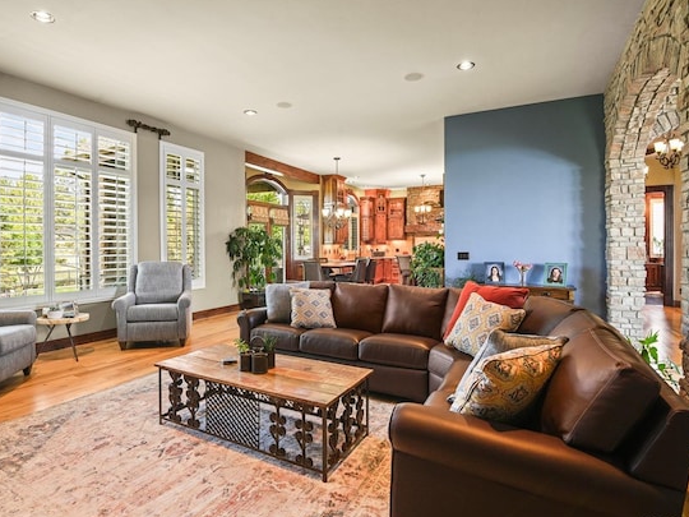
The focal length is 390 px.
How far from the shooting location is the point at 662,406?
1209 mm

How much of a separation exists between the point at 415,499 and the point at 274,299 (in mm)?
2641

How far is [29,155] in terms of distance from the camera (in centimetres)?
417

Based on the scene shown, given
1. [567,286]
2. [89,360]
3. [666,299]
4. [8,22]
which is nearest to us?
[8,22]

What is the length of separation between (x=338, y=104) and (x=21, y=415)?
4612 millimetres

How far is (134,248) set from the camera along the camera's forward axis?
5.30m

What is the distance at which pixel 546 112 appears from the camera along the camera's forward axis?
17.0 ft

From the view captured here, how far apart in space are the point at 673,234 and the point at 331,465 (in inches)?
341

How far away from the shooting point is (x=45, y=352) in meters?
4.27

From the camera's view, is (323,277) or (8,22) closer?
(8,22)

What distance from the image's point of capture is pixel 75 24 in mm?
3112

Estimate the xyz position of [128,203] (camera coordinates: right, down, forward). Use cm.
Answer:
(-302, -77, 521)

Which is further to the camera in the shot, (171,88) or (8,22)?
(171,88)

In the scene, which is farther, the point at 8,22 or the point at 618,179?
the point at 618,179

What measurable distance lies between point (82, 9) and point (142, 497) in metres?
3.47

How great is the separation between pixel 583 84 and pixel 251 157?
5432 millimetres

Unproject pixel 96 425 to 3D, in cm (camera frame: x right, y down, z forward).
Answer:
(-172, 115, 255)

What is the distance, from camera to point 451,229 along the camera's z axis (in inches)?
224

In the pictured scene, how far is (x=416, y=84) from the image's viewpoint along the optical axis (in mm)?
4539

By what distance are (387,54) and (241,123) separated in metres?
2.80

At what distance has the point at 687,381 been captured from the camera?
241cm

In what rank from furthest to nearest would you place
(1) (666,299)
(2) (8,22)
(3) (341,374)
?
(1) (666,299) > (2) (8,22) > (3) (341,374)

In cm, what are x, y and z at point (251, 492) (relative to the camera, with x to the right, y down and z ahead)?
(-47, 118, 191)
